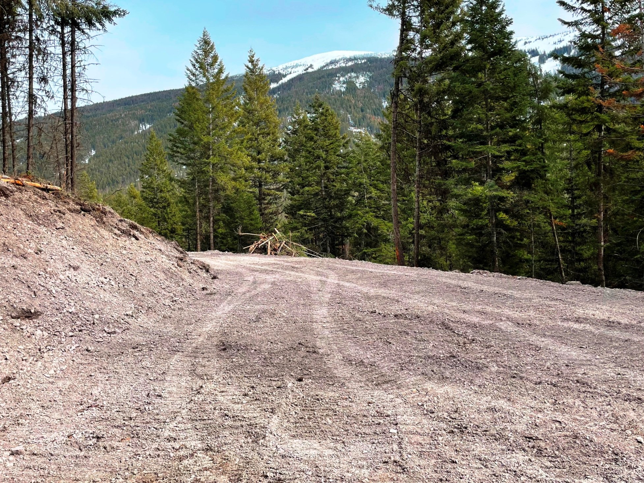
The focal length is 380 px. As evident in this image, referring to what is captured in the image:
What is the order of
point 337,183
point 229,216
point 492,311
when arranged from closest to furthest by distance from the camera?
point 492,311, point 337,183, point 229,216

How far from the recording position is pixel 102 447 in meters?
2.63

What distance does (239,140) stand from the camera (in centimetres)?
2731

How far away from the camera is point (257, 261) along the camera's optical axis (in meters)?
12.5

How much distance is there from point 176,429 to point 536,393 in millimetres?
2987

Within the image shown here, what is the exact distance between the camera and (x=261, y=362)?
4.16 m

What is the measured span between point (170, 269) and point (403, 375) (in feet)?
18.9

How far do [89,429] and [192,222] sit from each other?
113 ft

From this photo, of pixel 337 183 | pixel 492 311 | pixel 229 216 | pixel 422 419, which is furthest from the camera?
pixel 229 216

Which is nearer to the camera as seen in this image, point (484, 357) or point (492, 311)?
point (484, 357)

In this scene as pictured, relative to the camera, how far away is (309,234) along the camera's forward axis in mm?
26893

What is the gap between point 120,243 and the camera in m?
7.47

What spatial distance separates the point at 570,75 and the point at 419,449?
18497 millimetres

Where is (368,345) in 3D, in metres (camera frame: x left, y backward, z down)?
(-0.56, -4.56, 1.26)

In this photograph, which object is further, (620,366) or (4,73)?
(4,73)

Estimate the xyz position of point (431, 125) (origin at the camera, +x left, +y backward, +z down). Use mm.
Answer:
(-4828, -16720, -5161)

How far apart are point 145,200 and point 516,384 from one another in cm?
4027

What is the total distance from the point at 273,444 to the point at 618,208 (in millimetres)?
17915

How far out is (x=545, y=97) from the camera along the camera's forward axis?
2046 cm

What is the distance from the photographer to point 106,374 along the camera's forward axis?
151 inches

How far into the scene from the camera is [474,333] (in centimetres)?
474

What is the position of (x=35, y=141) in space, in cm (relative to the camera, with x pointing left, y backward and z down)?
(1414, -1816, -491)

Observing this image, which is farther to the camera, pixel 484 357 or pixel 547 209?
pixel 547 209
